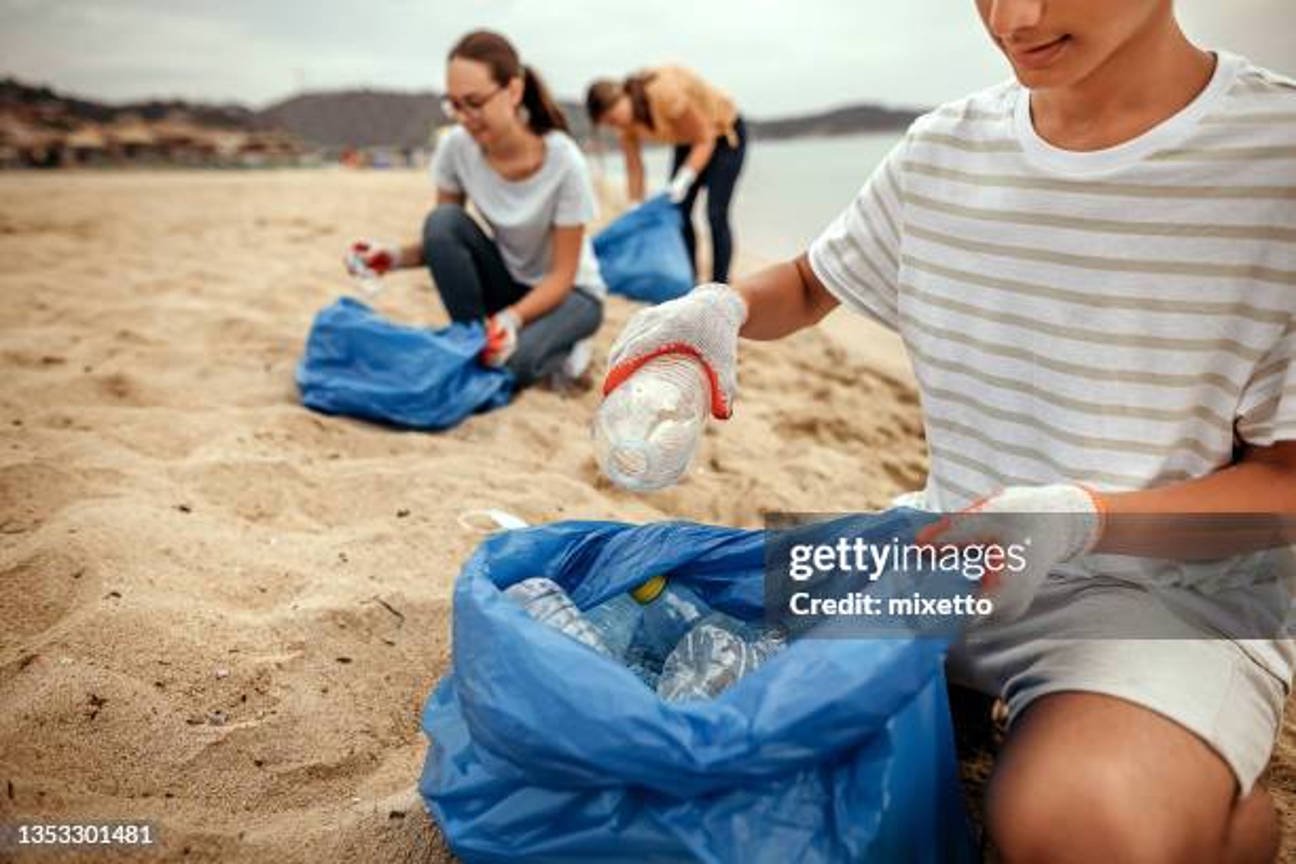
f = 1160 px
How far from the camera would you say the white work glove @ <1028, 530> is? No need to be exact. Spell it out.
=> one hundred eleven centimetres
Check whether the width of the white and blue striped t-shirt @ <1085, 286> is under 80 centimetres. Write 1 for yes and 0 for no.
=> 1
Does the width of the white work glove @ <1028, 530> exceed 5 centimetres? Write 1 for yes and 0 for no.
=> 1
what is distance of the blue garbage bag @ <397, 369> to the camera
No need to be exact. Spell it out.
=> two hundred fifty-one centimetres
